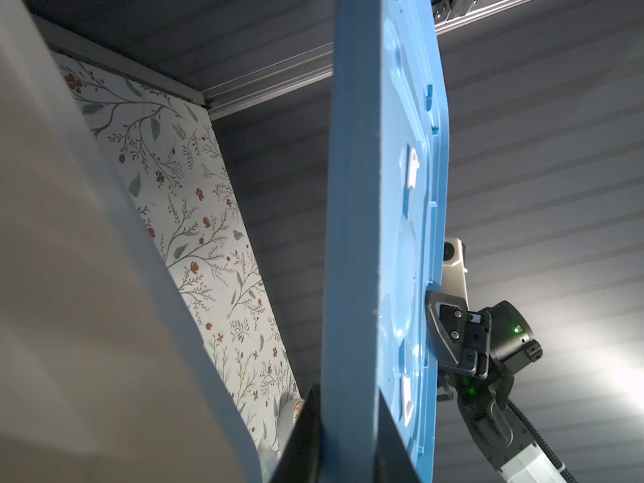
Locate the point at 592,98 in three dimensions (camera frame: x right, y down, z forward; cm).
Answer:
(45.9, -22.7, 44.4)

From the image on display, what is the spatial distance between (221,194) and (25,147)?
0.410 metres

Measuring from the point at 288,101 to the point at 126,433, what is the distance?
0.537 metres

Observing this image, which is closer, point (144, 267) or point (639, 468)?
point (144, 267)

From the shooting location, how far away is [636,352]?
1.678ft

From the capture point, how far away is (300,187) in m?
0.579

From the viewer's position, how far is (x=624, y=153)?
17.72 inches

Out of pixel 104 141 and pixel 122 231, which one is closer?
pixel 122 231

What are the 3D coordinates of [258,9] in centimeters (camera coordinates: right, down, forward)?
(-7.9, -27.2, 35.9)

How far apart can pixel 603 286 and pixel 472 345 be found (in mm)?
433

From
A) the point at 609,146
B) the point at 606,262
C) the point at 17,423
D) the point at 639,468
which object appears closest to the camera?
the point at 17,423

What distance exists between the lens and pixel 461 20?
0.453 m

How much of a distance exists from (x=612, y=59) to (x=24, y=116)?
70.2 cm

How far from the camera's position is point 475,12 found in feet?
1.450

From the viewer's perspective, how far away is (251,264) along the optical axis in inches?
20.78

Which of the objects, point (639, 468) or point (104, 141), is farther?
point (639, 468)

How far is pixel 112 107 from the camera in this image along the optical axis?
1.059 ft

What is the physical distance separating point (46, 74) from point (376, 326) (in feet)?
0.376

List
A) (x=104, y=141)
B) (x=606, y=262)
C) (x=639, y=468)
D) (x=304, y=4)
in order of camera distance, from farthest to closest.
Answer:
(x=639, y=468)
(x=606, y=262)
(x=304, y=4)
(x=104, y=141)

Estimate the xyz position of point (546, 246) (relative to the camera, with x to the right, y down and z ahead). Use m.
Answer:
(0.424, 0.009, 0.505)

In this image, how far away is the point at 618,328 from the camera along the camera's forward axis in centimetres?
50.9

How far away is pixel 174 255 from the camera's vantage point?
360 millimetres
